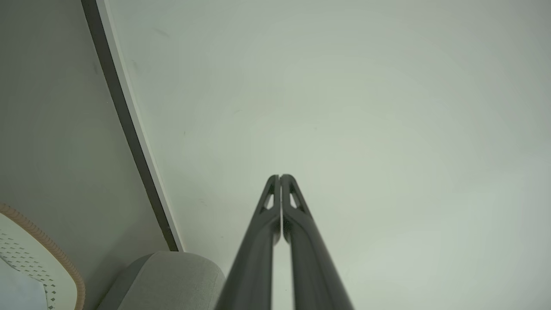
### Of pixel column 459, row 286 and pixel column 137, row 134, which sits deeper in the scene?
pixel column 459, row 286

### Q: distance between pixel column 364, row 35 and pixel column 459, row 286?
about 51.4 inches

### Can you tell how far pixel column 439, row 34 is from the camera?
about 19.8 inches

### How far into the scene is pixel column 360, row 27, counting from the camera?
about 19.9 inches

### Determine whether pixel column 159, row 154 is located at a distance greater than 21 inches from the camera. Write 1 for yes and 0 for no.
1

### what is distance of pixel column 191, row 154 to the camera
about 27.3 inches

